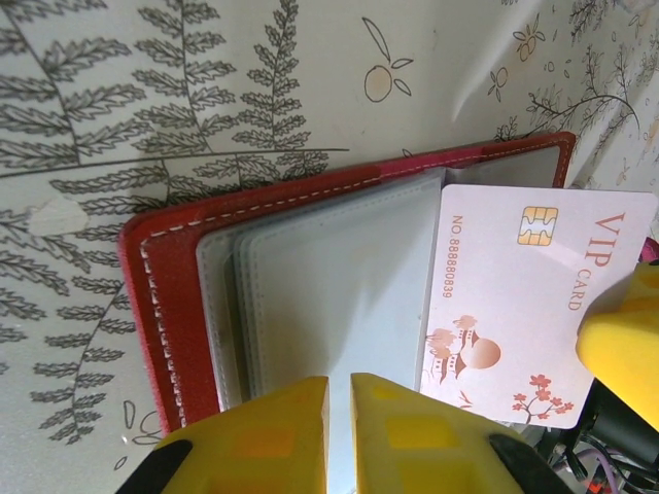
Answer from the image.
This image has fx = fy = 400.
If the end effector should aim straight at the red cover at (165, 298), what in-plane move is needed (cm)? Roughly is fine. left: 3, up: 3
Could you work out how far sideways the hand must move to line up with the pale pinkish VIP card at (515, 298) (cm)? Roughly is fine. right: 5
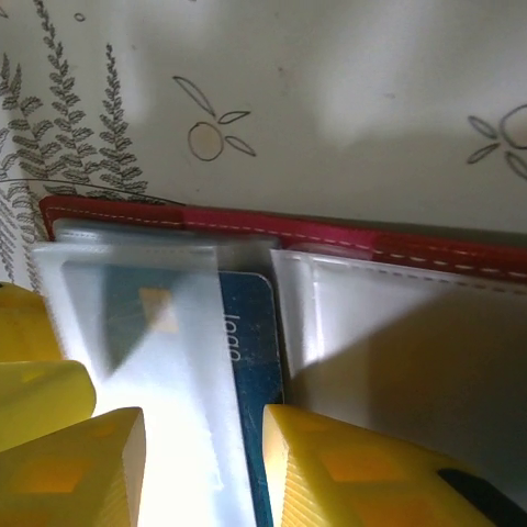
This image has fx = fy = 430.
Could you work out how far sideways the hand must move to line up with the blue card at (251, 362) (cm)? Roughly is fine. right: 1
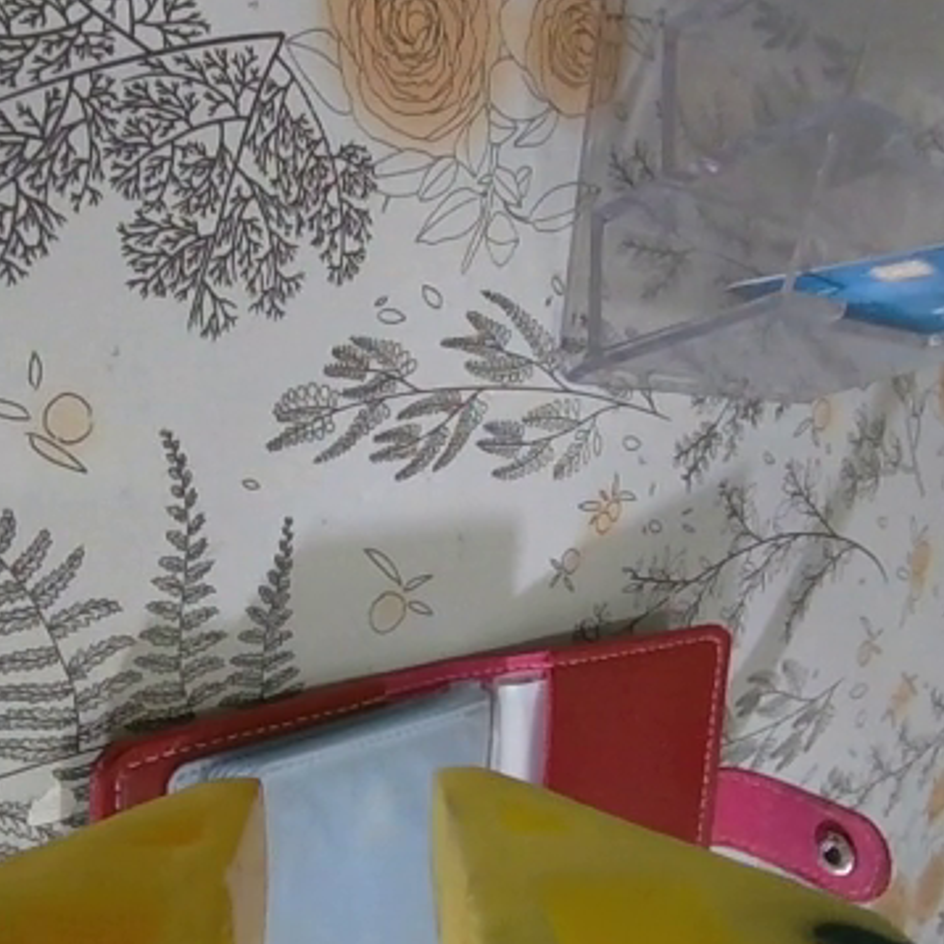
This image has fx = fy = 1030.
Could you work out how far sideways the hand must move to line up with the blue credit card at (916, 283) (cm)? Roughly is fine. right: 10
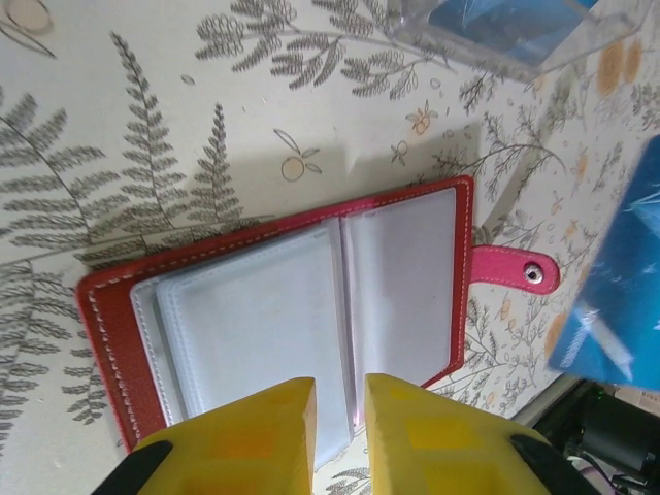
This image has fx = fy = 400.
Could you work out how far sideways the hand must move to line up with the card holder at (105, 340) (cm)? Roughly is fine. left: 6
